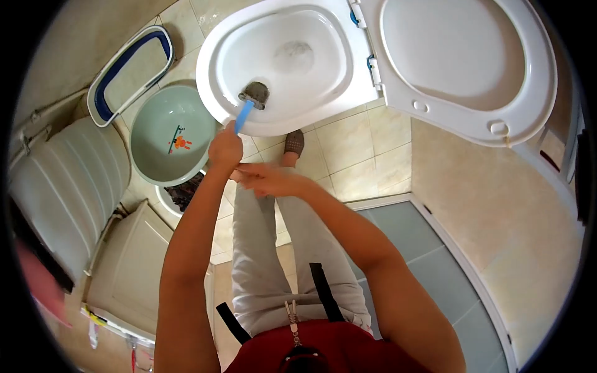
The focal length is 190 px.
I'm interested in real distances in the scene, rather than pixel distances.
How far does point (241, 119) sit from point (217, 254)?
3.869 feet

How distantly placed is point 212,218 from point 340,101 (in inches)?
16.38

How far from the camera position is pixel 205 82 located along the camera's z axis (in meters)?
0.386

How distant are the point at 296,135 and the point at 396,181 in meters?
0.809

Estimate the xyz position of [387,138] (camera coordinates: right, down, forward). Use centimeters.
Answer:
(53.3, -22.6, 104.8)

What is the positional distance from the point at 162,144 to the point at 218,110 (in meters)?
0.517

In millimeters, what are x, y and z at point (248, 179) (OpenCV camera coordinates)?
(-99, 7, 367)

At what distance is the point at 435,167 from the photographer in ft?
3.132

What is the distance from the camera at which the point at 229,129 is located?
39.8cm

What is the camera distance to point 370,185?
119.8 cm

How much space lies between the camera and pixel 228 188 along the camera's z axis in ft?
3.344

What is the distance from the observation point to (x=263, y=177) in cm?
35.7

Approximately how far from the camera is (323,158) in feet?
3.402

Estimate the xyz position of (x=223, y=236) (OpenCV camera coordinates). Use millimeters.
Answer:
(-527, 417, 1206)

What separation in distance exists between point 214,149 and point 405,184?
4.441 ft

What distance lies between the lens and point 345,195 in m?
1.198

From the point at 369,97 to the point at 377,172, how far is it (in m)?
0.767

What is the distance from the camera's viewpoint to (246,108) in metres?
0.472
